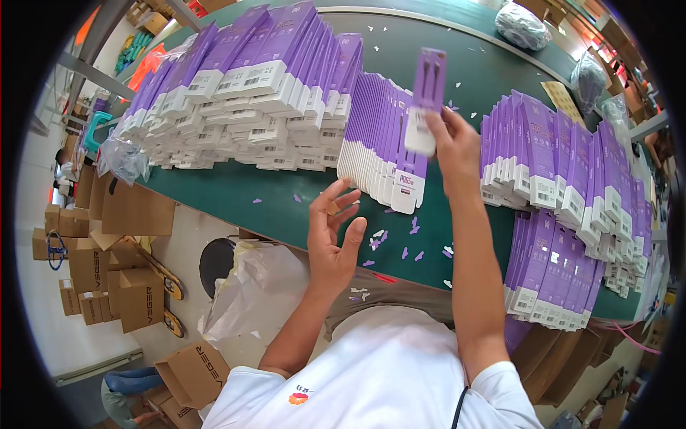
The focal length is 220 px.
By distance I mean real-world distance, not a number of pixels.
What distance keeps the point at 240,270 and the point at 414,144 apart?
1.474 ft

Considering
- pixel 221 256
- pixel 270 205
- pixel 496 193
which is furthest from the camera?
pixel 221 256

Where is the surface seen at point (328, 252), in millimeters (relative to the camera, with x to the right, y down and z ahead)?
(-32, 37, 298)

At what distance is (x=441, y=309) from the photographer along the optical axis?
0.494 meters

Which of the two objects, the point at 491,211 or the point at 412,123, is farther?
the point at 491,211

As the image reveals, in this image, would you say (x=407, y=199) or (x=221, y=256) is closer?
(x=407, y=199)

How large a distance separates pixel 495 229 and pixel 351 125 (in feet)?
1.145

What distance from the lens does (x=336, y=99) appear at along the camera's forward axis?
0.307 metres

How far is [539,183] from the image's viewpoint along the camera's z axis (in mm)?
236

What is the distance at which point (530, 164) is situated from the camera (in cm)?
25.1

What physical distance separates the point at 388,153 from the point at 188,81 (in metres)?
0.361

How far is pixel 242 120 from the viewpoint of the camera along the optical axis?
0.838 feet

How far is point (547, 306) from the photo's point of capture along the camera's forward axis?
277mm

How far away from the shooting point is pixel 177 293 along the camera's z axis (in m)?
1.281

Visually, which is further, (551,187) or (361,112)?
(361,112)

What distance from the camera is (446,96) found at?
1.331 feet

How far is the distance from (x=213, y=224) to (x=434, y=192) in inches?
54.88

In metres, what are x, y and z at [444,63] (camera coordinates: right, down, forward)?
(0.166, -0.287, 0.284)

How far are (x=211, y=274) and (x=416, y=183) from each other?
88.1 cm

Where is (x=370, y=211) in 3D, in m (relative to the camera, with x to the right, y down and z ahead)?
(0.036, -0.026, 0.408)

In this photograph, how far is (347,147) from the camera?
1.170ft

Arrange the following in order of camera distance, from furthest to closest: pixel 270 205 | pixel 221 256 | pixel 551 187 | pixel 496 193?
pixel 221 256, pixel 270 205, pixel 496 193, pixel 551 187

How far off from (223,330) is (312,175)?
484 millimetres
